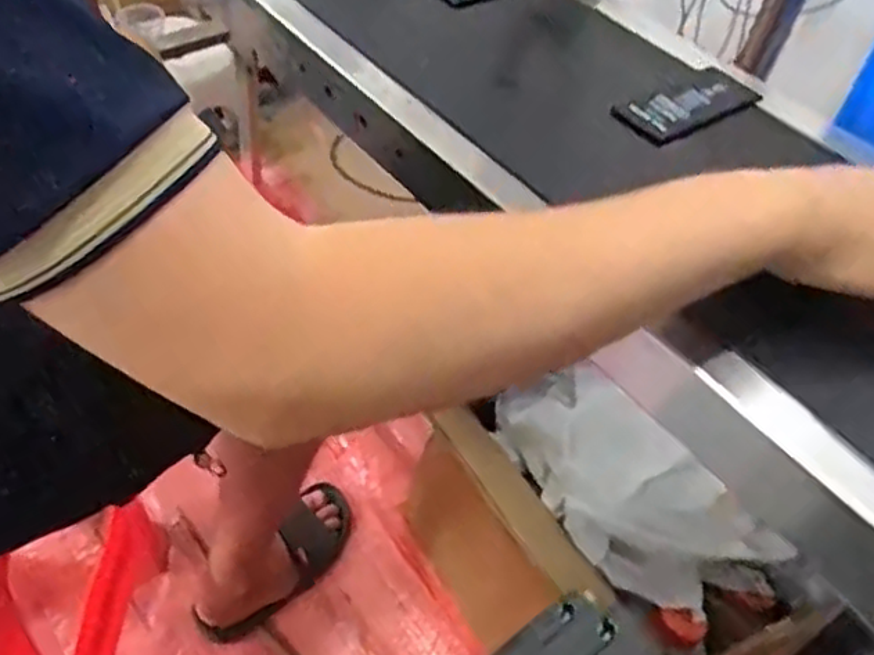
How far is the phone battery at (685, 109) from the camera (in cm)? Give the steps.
Edge pixels: (610, 113), (760, 95)
Real span ≈ 10.0 cm
Span in pixels = sqrt((760 - 610)^2 + (113 - 95)^2) = 151 px
Focal length ≈ 840 px
Distance = focal length * real span / span in pixels = 840 * 10.0 / 151 = 55.6 cm
